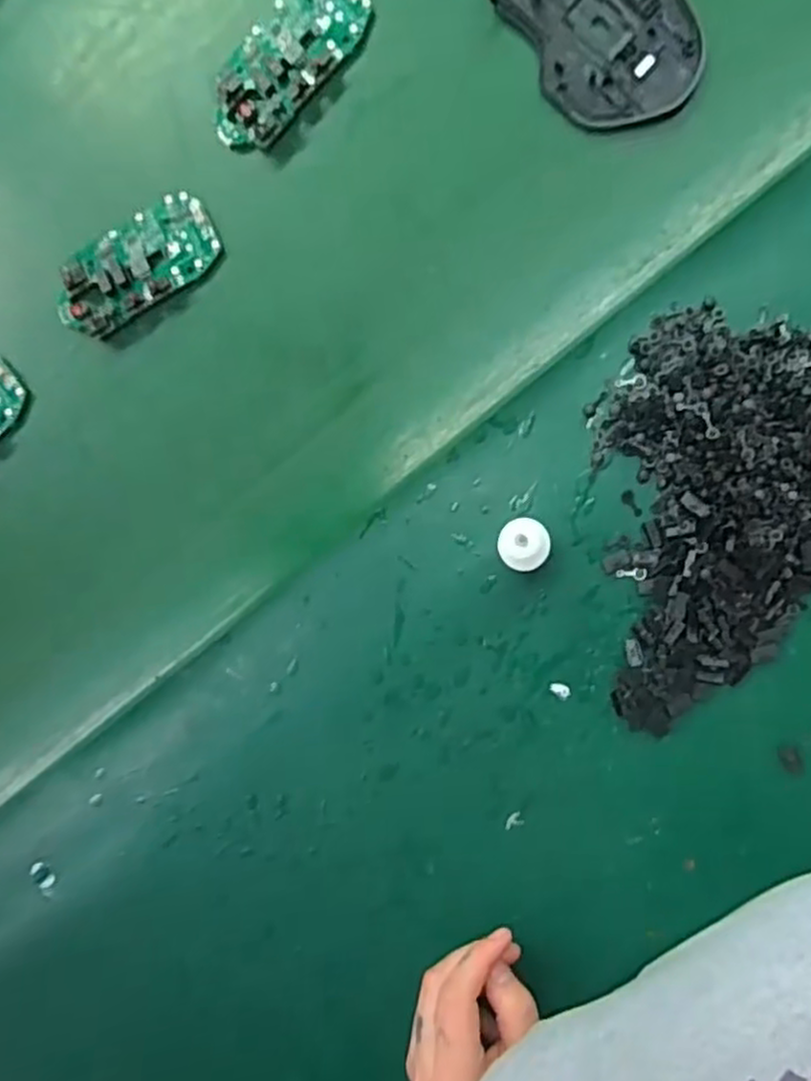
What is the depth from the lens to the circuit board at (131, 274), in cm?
40.1
